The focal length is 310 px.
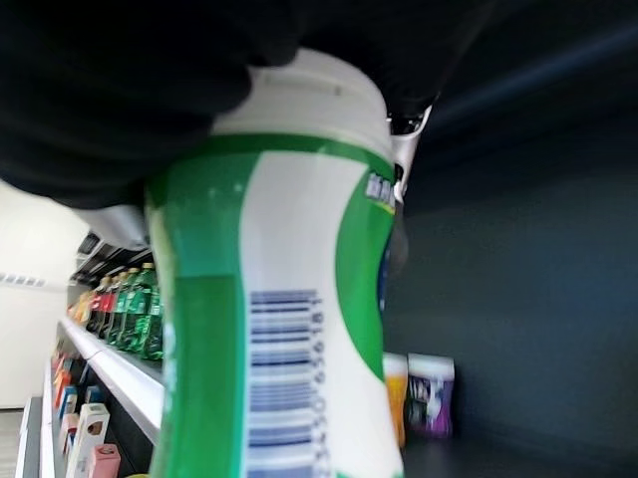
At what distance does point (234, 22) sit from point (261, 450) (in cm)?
6.6

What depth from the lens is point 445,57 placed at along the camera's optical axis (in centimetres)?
6.5

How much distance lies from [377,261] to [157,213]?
4.5 centimetres

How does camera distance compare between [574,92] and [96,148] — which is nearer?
[96,148]

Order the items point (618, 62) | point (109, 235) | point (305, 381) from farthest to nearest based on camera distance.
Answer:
1. point (618, 62)
2. point (109, 235)
3. point (305, 381)

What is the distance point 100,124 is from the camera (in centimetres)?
5.1

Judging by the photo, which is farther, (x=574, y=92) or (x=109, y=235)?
(x=574, y=92)

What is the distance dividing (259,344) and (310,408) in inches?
0.55

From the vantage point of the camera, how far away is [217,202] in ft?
0.188

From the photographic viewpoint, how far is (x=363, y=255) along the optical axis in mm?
62

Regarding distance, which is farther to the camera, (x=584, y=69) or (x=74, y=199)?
(x=584, y=69)

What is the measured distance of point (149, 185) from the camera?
2.57 inches

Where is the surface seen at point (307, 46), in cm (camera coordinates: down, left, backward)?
(-3.8, -0.1, -5.7)

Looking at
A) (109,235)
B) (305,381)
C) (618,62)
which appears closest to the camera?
(305,381)

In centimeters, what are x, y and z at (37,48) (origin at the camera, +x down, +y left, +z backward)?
(-2.7, 3.5, -4.1)

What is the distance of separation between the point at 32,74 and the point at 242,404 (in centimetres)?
5.8

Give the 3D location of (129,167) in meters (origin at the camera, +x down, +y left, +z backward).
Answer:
(-0.017, 0.034, -0.061)

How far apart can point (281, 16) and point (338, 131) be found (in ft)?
0.066

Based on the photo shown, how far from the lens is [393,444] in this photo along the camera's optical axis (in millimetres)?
63

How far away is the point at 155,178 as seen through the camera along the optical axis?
0.209ft

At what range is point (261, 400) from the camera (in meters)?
0.053

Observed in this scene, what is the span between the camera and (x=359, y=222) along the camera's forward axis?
6.2 centimetres

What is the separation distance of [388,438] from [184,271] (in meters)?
0.051
